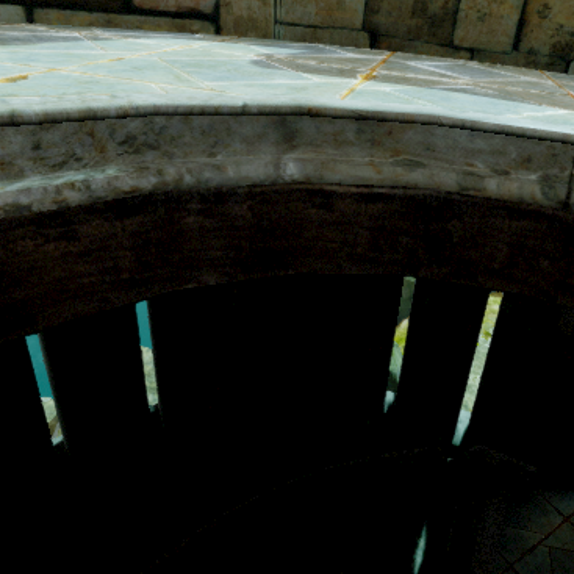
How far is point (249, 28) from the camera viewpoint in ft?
13.3

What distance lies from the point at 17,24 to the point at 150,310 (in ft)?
8.81

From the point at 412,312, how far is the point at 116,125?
14.1ft

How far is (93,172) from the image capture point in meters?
1.56

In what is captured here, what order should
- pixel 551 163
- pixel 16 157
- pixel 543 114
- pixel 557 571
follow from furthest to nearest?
pixel 557 571 > pixel 543 114 > pixel 551 163 > pixel 16 157

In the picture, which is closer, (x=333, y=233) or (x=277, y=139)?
(x=277, y=139)

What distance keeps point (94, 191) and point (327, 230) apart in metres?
0.82

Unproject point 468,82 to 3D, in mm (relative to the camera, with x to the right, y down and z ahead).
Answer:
(1131, -1284, 2885)

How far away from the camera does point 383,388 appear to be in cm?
601

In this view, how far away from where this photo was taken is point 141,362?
5567 millimetres

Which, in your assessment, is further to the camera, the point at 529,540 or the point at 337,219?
the point at 529,540

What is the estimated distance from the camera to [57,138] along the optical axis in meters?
1.53

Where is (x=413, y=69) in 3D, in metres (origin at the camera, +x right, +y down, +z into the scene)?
(0.86, -1.48, 3.19)

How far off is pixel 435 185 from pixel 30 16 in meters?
3.37

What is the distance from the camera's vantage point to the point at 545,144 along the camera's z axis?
5.48ft

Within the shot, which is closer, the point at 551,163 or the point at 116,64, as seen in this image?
the point at 551,163

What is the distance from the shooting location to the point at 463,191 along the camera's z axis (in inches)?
68.8

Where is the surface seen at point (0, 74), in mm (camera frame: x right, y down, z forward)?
(-1113, -859, 2136)

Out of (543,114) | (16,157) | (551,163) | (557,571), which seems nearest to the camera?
(16,157)

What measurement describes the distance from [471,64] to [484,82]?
0.92 metres

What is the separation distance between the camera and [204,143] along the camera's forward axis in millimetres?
1713

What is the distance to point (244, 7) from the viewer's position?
396 centimetres

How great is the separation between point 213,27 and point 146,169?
9.75ft
